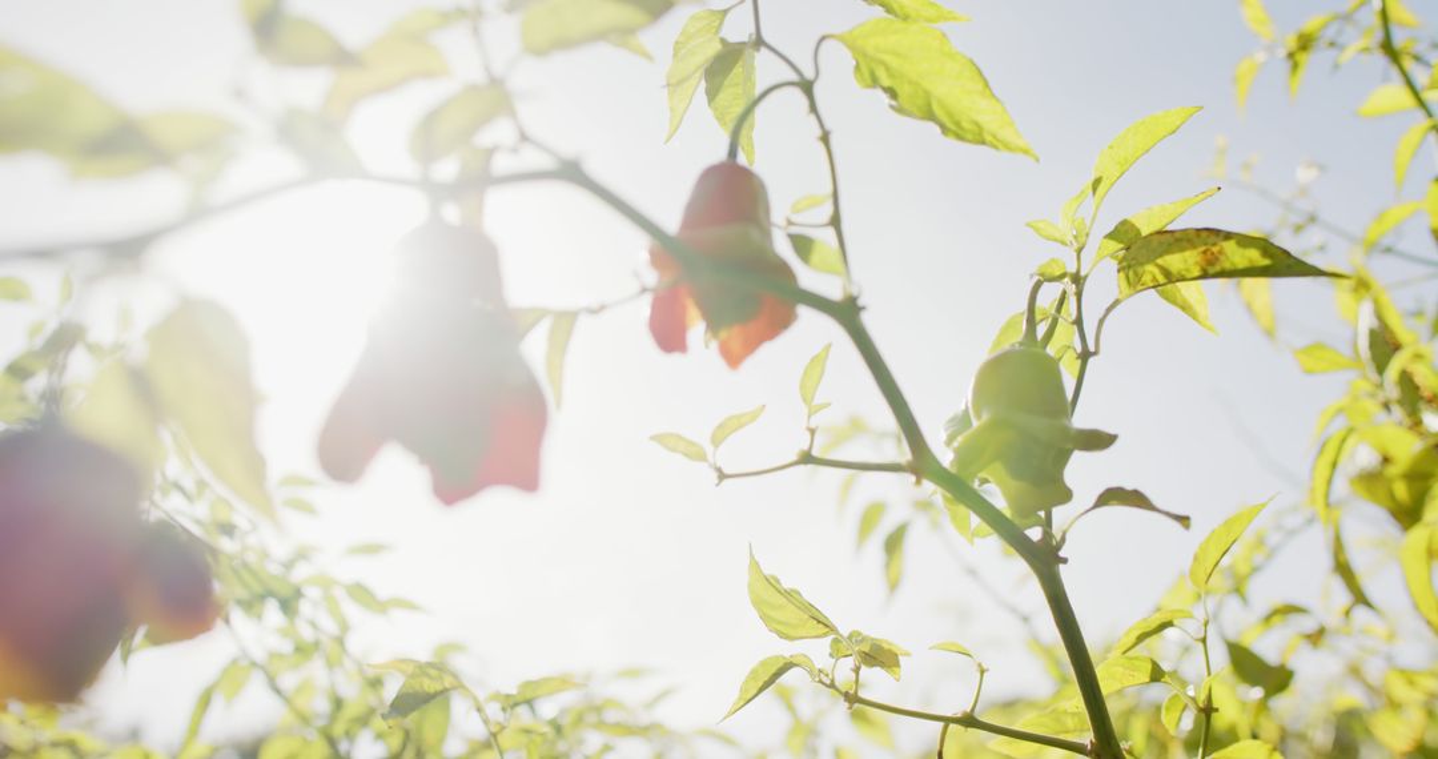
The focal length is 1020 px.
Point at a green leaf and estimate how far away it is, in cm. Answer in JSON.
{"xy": [211, 393], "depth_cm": 19.6}
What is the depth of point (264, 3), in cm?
21.6
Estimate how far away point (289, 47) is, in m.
0.216
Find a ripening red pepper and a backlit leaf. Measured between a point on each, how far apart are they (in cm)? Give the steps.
Ripening red pepper: at (444, 374), depth ≈ 23.1 cm
Backlit leaf: at (1205, 260), depth ≈ 27.8 cm
Difference across the image ≈ 19.8 cm
Depth difference = 27.8 − 23.1 = 4.7 cm
Straight-line distance = √(difference across the image² + depth difference²) = √(19.8² + 4.7²) = 20.4 cm
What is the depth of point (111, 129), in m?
0.193
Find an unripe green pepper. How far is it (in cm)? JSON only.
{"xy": [1023, 430], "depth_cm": 26.2}
